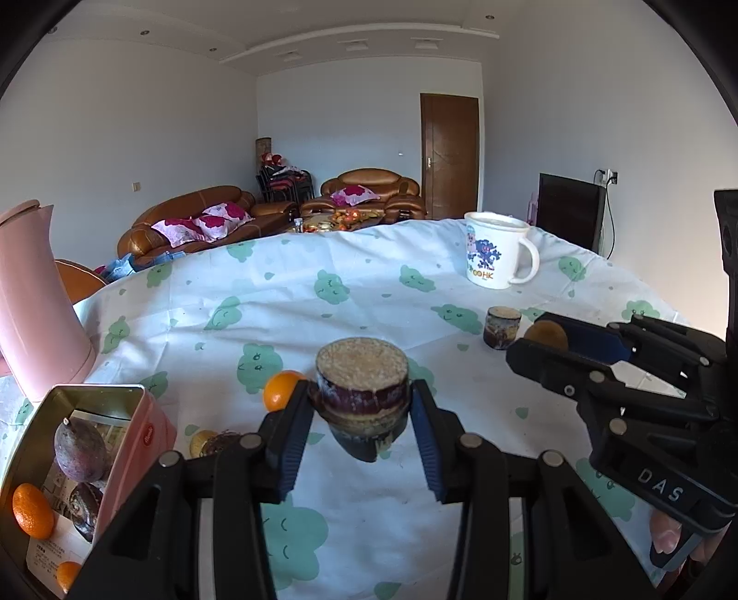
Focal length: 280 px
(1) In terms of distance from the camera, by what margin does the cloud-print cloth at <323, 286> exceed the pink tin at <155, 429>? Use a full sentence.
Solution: Behind the pink tin at <155, 429>, at a greater camera distance, sits the cloud-print cloth at <323, 286>, by 0.232 m.
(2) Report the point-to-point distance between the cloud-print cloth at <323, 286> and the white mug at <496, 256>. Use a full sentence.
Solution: Measured point to point, the cloud-print cloth at <323, 286> and the white mug at <496, 256> are 0.239 m apart.
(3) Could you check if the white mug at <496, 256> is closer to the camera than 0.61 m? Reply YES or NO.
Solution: YES
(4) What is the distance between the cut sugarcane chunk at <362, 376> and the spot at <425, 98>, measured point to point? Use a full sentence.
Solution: A string stretched from the cut sugarcane chunk at <362, 376> to the spot at <425, 98> would measure 4.555 m.
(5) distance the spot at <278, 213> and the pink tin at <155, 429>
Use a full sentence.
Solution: A straight line from the spot at <278, 213> to the pink tin at <155, 429> would be 3.367 m long.
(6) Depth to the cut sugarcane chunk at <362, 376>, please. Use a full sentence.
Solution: The cut sugarcane chunk at <362, 376> has a depth from the camera of 0.100 m.
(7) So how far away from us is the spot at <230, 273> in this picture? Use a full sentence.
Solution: Measured from the camera, the spot at <230, 273> is 0.357 m away.
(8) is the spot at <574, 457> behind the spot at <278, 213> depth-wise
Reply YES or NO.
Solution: NO
